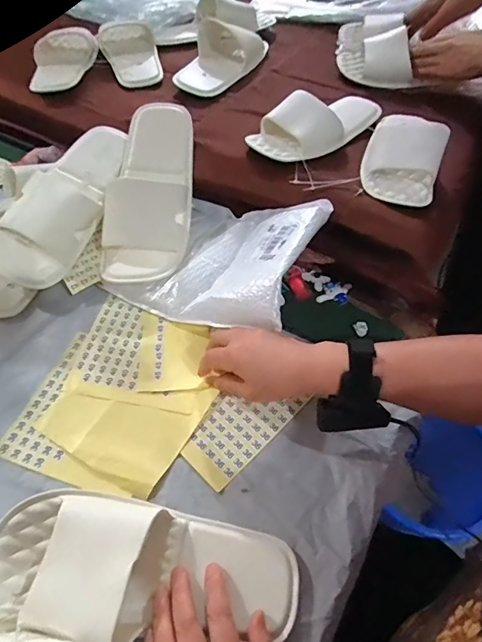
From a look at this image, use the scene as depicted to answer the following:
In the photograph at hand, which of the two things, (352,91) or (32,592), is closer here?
(32,592)

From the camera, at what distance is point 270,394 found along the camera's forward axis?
41.9 cm

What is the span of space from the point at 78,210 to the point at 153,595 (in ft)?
1.49

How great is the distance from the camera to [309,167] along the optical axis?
1.907ft

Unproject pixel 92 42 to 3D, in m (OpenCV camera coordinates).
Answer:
(-0.272, -0.509, 0.769)

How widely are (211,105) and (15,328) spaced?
0.47 m

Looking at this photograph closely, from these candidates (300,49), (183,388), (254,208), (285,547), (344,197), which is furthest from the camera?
(300,49)

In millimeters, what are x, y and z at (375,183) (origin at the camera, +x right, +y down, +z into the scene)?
(179, -183, 560)

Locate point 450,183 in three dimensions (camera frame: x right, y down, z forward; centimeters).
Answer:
(28.9, -18.9, 58.0)

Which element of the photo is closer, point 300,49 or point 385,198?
point 385,198

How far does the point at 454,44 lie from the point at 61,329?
0.75 m

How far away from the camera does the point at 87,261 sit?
1.903 feet

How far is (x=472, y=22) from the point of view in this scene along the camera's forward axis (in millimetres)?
816

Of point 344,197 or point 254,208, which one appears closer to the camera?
point 344,197

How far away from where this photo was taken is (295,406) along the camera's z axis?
0.48 meters

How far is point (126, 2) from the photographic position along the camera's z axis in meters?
0.89

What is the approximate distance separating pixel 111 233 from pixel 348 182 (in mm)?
323

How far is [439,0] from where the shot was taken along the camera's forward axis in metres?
0.69

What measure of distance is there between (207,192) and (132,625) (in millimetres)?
523

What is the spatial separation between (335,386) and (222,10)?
0.77 meters

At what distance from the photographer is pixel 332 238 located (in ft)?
1.79

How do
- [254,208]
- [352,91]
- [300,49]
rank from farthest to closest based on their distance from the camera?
[300,49] → [352,91] → [254,208]

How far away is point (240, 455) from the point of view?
0.45m
